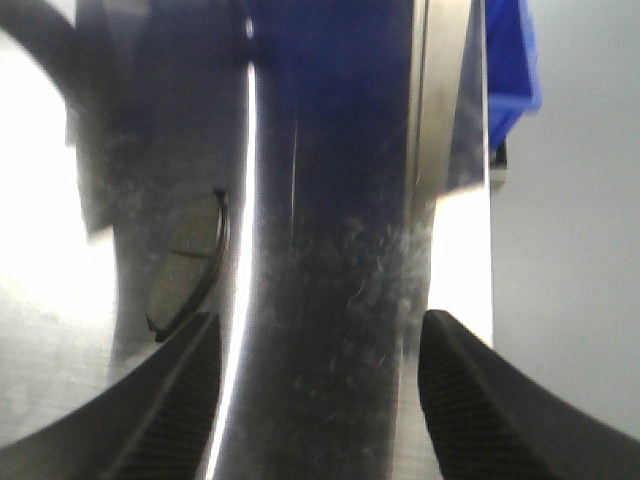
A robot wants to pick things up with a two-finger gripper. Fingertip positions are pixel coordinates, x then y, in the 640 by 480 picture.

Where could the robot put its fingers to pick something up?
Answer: [[157, 253], [234, 269]]

